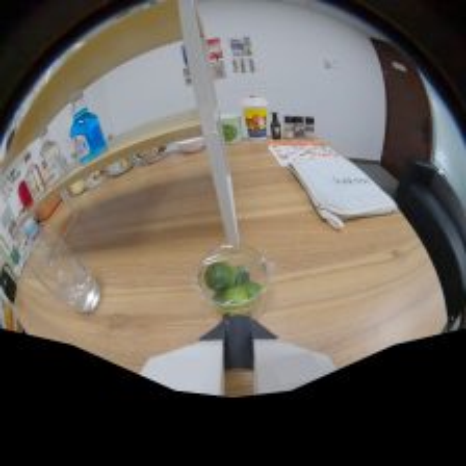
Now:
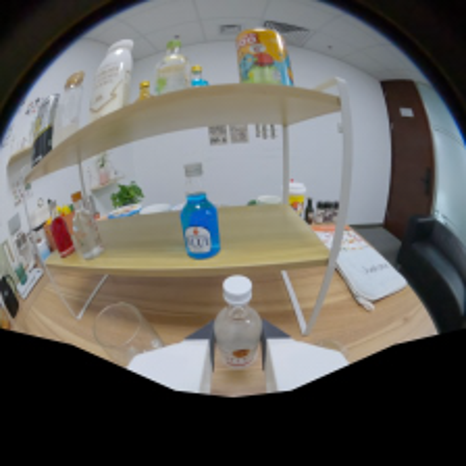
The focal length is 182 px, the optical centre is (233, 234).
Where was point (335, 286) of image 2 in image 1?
[292, 195]
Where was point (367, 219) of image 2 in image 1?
[362, 155]
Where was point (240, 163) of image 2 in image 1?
[219, 97]
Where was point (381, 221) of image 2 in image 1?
[378, 159]
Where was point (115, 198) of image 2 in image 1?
hidden
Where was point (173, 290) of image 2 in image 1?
[117, 216]
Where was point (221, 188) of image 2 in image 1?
hidden
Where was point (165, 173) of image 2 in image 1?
[144, 120]
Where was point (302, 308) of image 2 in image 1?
[240, 219]
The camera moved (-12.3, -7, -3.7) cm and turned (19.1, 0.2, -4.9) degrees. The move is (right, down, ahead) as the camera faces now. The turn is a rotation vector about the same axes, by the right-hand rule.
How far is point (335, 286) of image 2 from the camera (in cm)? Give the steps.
In image 1: (292, 195)
Lens distortion: too large to triangulate
Depth ≈ 34.5 cm
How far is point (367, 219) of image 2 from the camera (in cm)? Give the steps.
In image 1: (362, 155)
Lens distortion: too large to triangulate
Depth ≈ 217.1 cm
